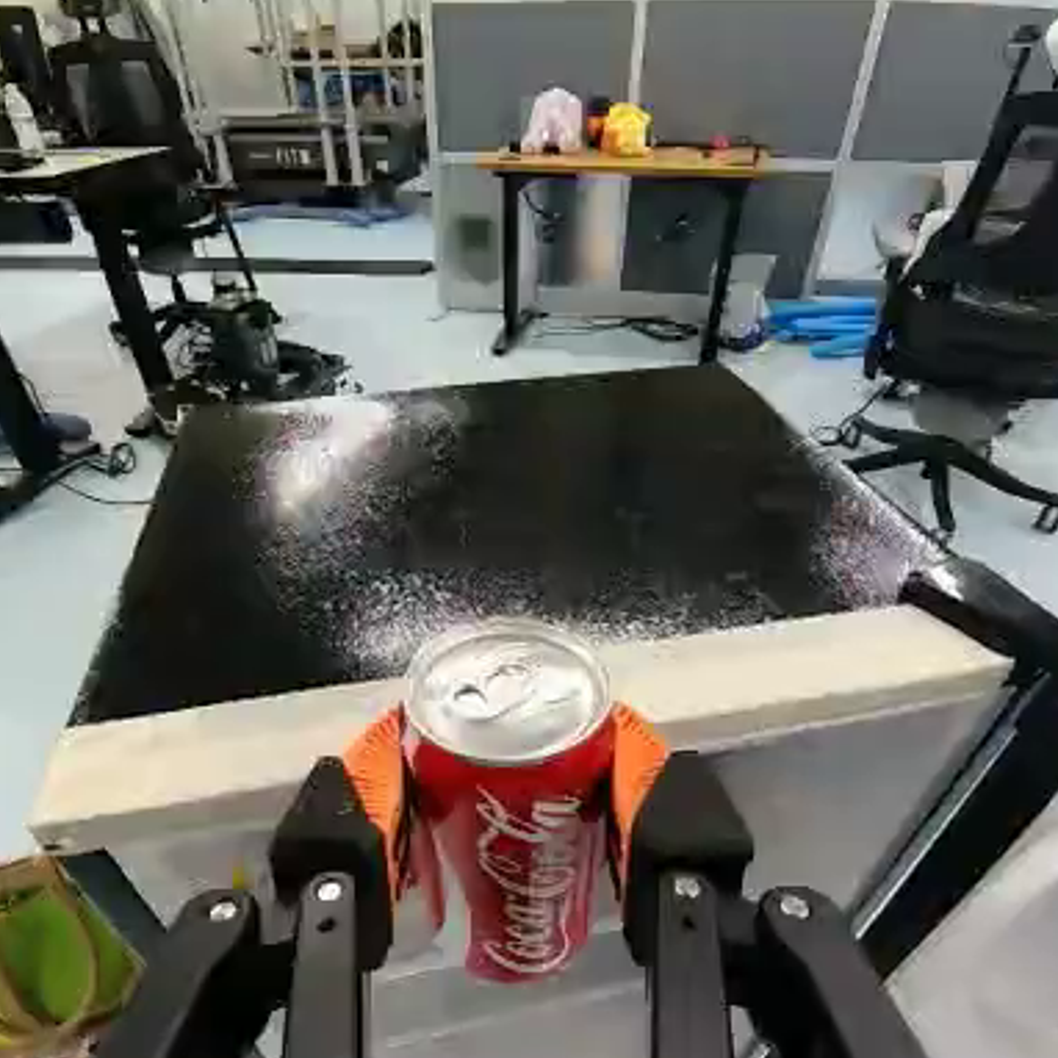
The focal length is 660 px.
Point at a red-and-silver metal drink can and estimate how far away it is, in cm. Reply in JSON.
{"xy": [510, 699], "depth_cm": 17.4}
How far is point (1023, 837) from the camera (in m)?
0.320
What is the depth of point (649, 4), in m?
2.370
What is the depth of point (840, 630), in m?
0.327
